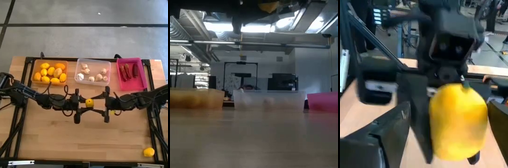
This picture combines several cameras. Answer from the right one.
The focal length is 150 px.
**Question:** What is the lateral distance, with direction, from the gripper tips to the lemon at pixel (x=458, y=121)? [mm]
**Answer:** right by 5

